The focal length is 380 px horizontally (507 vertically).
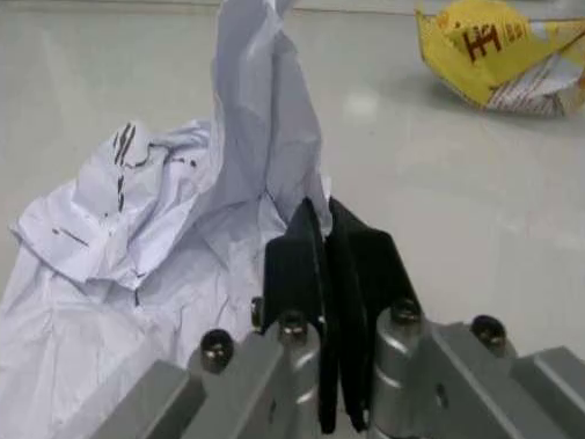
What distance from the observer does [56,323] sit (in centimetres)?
12.8

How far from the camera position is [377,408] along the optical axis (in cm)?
9.2

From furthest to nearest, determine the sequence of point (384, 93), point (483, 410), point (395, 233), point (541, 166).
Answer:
point (384, 93), point (541, 166), point (395, 233), point (483, 410)

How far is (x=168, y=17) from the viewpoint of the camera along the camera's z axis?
377mm

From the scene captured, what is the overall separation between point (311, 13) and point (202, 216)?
26.8 centimetres

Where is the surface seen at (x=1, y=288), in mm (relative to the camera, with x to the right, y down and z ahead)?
(-124, 22, 154)

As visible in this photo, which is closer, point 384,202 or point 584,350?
point 584,350

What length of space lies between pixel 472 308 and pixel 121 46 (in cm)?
32.3

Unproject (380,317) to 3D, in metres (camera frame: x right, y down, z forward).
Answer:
(0.021, 0.018, 0.091)

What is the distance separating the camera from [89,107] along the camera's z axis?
258 millimetres

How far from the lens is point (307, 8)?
37.4 centimetres

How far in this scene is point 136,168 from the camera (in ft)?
0.557

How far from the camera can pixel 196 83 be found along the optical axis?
0.276 meters

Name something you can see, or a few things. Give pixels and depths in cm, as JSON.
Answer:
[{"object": "crumpled white paper", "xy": [134, 256], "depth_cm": 14.5}, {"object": "yellow wrapper", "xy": [509, 39], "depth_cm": 21.6}]

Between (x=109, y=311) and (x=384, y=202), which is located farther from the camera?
(x=384, y=202)

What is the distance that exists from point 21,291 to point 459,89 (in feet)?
0.785

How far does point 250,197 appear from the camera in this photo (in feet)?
0.487

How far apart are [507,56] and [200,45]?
0.233 metres
